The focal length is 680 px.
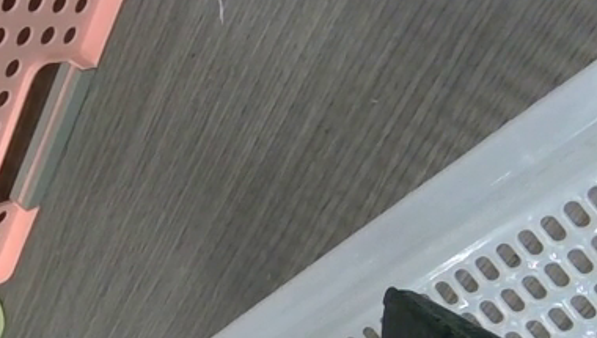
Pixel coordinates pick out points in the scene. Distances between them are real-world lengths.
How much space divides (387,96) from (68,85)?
0.467 ft

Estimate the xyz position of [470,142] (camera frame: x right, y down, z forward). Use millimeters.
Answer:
(65, -10, 278)

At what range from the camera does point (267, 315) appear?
0.648 ft

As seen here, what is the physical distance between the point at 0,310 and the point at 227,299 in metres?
0.139

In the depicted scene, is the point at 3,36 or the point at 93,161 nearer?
the point at 3,36

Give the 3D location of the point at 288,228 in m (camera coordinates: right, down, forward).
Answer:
(-0.005, 0.027, 0.305)

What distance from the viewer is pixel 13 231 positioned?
1.115ft

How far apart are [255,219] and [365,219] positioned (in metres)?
0.049

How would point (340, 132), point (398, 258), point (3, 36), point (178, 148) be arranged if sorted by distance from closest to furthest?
point (398, 258) < point (3, 36) < point (340, 132) < point (178, 148)

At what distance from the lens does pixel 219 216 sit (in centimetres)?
31.2

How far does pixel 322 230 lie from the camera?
30.1 cm

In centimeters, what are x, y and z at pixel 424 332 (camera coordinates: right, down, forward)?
(2.2, 2.9, 12.5)

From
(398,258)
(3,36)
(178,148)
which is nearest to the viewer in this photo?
(398,258)

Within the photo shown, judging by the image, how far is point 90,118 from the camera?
31.8 cm

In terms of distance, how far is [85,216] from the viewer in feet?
1.085

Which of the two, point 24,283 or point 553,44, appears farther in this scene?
point 24,283

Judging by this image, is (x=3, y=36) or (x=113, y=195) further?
(x=113, y=195)

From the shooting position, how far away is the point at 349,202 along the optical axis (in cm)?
29.5

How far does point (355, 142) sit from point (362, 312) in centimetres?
7.4

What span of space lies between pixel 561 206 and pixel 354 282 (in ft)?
0.388

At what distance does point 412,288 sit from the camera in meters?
0.296

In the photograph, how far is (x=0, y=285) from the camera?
13.98 inches

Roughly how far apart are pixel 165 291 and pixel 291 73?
124 mm
